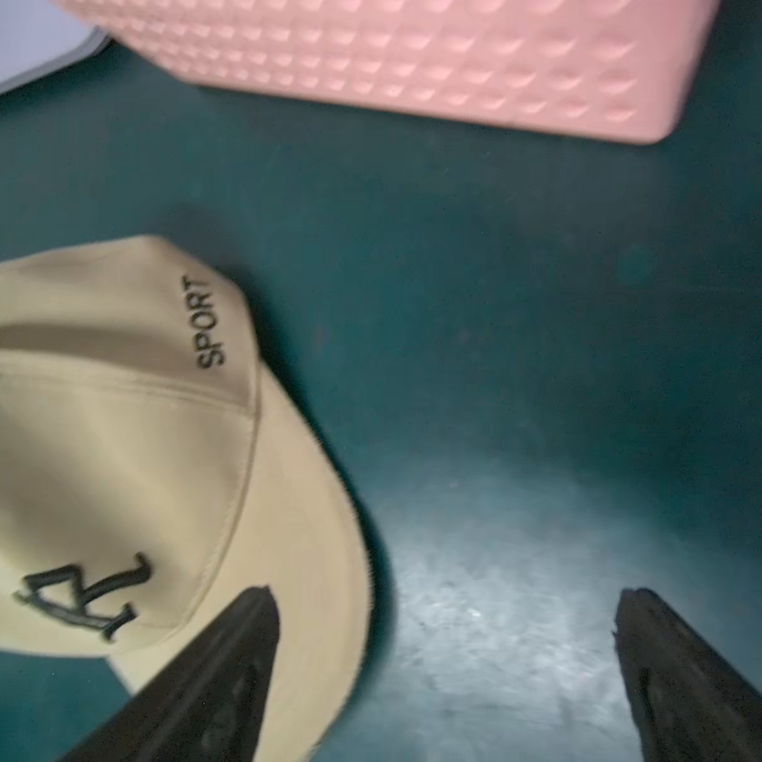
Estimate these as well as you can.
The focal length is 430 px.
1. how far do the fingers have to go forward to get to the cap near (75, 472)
7 cm
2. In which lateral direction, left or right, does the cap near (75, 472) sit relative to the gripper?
left
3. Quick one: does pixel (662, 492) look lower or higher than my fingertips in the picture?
higher
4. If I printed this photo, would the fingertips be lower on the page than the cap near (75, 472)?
yes
